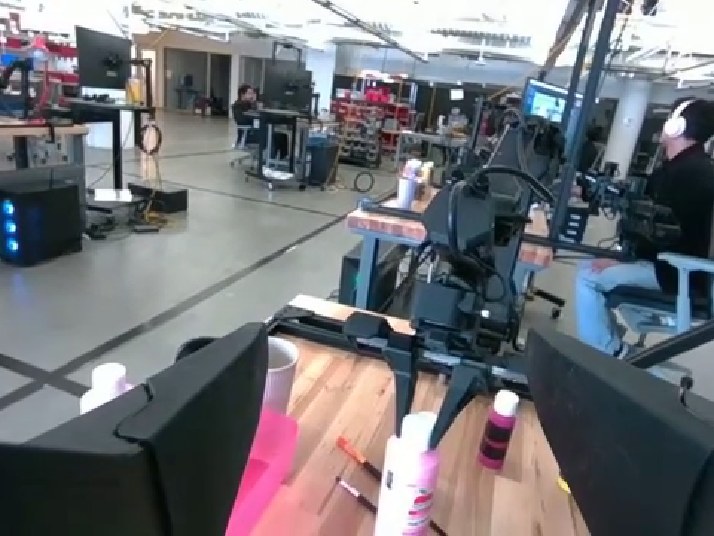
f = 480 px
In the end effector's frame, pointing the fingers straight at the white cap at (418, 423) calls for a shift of 4.4 cm to the right and 21.6 cm down.
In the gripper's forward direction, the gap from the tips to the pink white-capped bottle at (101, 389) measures 26.7 cm.
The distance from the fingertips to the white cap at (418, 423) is 34.1 cm.
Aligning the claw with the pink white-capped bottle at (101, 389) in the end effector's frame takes 23.8 cm to the left and 18.7 cm down.
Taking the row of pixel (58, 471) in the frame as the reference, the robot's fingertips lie above it.
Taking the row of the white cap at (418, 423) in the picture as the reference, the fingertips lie above it.
